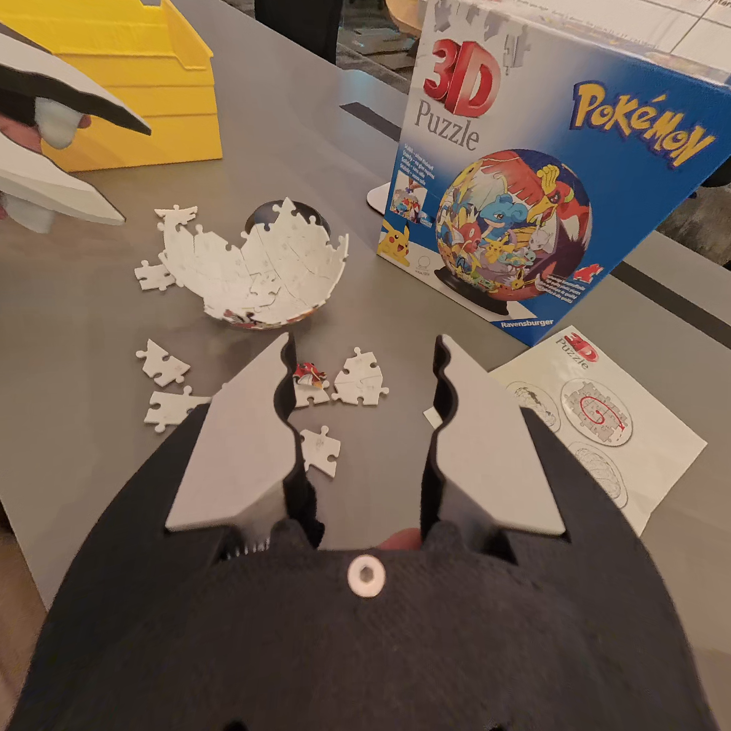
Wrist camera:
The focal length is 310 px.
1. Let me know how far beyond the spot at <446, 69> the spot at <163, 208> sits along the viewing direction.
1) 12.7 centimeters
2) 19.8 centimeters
1
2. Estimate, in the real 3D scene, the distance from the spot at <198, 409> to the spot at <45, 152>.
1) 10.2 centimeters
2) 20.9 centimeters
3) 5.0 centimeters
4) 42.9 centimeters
4
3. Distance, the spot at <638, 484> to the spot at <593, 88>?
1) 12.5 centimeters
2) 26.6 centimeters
2
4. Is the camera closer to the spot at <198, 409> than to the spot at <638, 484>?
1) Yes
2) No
1
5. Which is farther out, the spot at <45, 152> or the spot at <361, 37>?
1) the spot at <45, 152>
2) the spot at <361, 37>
2
